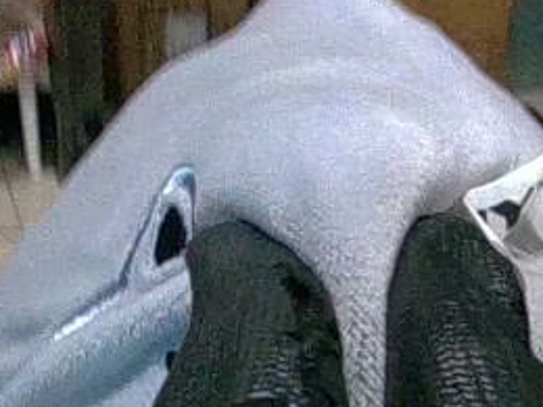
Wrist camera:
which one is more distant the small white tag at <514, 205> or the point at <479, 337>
the small white tag at <514, 205>
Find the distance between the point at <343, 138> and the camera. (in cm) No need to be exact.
9 centimeters
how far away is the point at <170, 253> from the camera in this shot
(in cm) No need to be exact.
11 centimeters
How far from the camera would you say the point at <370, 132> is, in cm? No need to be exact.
9 centimeters
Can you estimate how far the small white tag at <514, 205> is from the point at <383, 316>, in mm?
50 millimeters
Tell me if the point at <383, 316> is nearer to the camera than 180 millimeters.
yes
